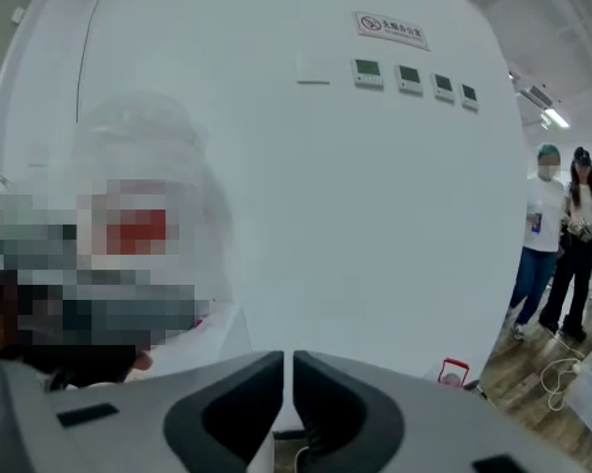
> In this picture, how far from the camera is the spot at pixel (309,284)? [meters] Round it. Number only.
0.52
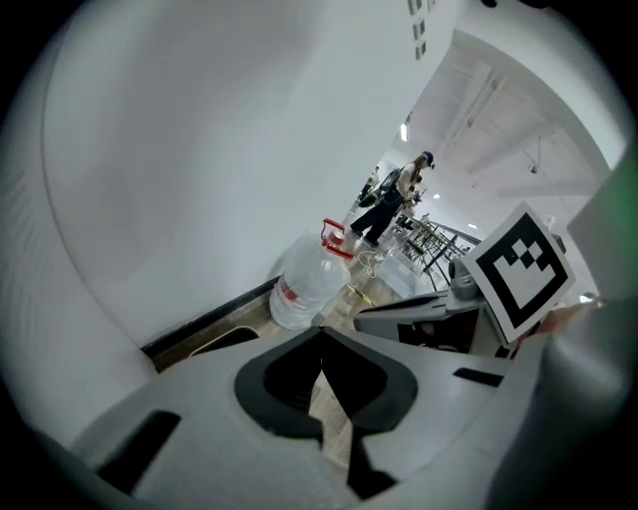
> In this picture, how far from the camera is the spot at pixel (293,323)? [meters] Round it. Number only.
0.67
